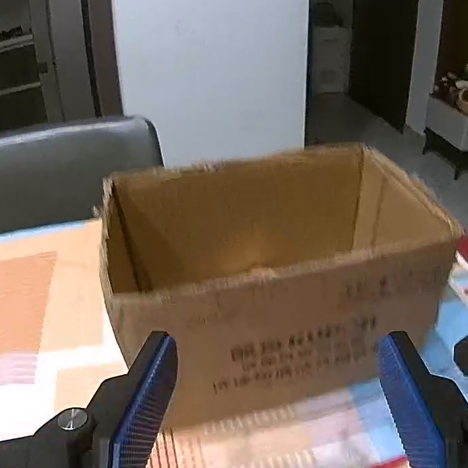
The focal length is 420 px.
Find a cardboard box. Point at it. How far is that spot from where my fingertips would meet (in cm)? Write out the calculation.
Where the fingertips would meet: pixel (276, 341), depth ~ 13.1 cm
Cardboard box: pixel (307, 287), depth ~ 23.7 cm
Forward = object depth - fingertip depth = 23.7 - 13.1 = 10.6 cm
Right of the fingertips ~ 1.7 cm
Down from the fingertips ~ -0.4 cm
Distance = sqrt(forward**2 + right**2 + down**2) = sqrt(10.6**2 + 1.7**2 + (-0.4)**2) = 10.7 cm
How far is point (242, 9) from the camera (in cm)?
110.9
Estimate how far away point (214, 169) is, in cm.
33.7
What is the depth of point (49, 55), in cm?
122.4
